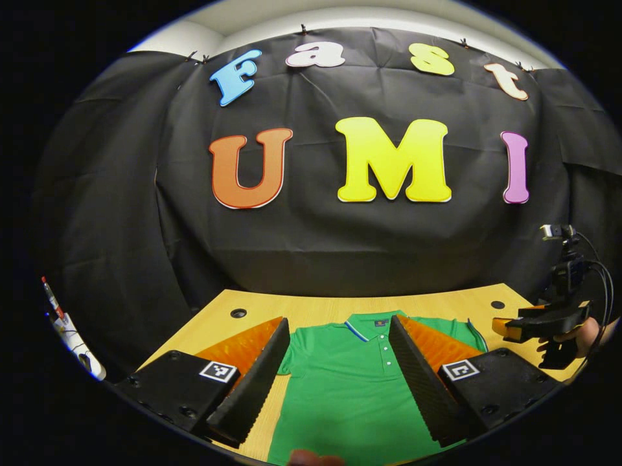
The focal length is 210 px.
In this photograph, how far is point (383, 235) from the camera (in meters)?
0.564

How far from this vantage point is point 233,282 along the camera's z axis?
0.709 meters

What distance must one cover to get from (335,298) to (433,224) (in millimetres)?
396

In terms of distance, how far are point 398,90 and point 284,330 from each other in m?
0.744

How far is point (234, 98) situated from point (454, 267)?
1.055 metres

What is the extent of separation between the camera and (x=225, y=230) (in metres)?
0.662

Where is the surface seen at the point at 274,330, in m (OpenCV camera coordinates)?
(-0.027, 0.074, 0.125)

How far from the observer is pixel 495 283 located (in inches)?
20.34

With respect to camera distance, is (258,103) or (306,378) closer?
(306,378)

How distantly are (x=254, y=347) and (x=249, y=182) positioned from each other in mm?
617

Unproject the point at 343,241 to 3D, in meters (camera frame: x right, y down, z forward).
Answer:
(0.094, 0.029, 0.594)

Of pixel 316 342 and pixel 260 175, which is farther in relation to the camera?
pixel 260 175

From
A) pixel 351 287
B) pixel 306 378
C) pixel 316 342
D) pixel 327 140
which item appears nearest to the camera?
pixel 306 378

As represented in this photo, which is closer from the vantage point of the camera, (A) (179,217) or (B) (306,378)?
(B) (306,378)

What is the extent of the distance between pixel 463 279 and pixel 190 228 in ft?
3.206

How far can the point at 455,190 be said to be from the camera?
48.5 cm

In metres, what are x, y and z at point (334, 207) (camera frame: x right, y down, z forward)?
(0.064, -0.083, 0.584)

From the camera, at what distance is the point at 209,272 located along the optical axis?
714 mm

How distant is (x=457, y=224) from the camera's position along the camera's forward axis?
507 millimetres

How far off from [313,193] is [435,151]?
389 mm

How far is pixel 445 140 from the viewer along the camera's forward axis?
460 millimetres

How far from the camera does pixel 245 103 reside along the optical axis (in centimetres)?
59.9

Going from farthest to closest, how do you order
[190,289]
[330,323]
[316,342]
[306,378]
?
[190,289], [330,323], [316,342], [306,378]
